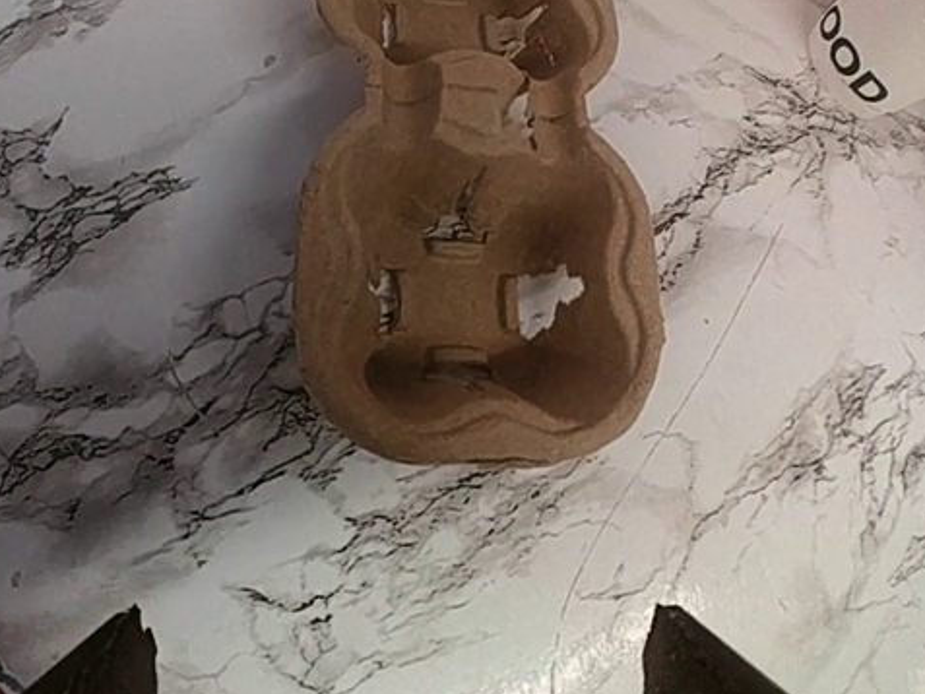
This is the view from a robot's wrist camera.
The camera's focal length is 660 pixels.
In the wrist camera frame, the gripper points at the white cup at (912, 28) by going up.
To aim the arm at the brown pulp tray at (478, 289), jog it 27 millimeters right and 4 millimeters up.
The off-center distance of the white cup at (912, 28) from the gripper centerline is 232 millimeters right.
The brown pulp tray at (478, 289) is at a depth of 217 millimeters.
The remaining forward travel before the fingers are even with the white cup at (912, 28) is 183 millimeters.
